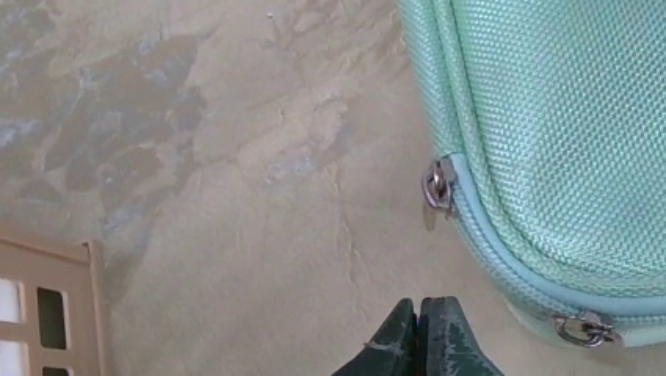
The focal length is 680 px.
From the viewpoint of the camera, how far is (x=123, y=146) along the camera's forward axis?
0.300 meters

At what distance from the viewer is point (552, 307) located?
0.136m

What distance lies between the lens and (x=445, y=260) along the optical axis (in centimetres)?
24.0

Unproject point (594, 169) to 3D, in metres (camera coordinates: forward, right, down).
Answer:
(0.143, 0.059, -0.004)

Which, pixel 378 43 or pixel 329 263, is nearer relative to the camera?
pixel 329 263

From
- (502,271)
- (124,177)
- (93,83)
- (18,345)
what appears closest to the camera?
(502,271)

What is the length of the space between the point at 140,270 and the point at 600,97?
7.71 inches

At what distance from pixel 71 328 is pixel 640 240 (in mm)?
204

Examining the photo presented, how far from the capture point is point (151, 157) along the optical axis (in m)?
0.295

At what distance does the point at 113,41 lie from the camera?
320 mm

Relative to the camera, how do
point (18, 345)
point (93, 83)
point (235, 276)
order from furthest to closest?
point (93, 83) → point (235, 276) → point (18, 345)

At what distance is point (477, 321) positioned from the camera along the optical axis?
0.230 meters

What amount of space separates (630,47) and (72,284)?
0.212 meters

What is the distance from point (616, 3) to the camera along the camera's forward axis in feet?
0.505

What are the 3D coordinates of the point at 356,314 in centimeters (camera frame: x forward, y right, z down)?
(24.6, 0.9, 4.6)

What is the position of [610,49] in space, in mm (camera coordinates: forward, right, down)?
(151, 65, -33)

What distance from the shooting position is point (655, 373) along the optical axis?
0.673 feet

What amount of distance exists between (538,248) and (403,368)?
0.053 metres

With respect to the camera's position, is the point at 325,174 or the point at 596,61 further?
the point at 325,174

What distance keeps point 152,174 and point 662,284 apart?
0.215 metres

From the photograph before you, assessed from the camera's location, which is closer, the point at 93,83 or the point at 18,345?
the point at 18,345

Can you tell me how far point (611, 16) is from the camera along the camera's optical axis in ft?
0.503

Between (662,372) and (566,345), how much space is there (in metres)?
0.032
